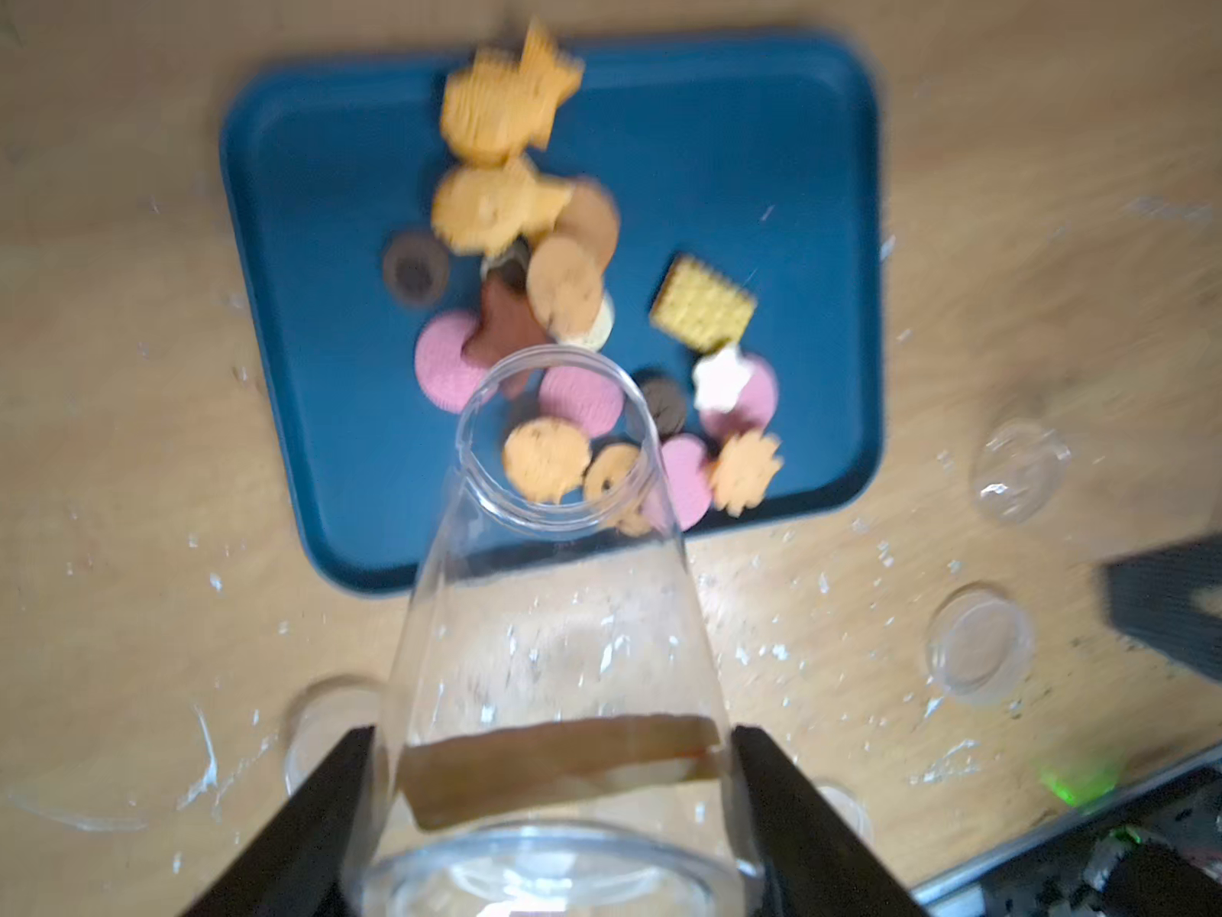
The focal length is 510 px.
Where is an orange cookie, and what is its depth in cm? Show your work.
Position in the image: (744, 469)
Opposite edges: (721, 508), (764, 436)
Apparent size = sqrt((764 - 721)**2 + (508 - 436)**2) = 84 px
True size ~ 4.1 cm
Distance from the camera = focal length * true size / apparent size = 510 * 4.1 / 84 = 24.9 cm
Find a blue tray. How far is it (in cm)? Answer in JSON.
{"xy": [723, 131], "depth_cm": 25.1}
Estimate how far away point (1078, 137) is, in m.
0.28
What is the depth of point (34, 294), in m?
0.22
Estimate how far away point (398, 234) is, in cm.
23.2
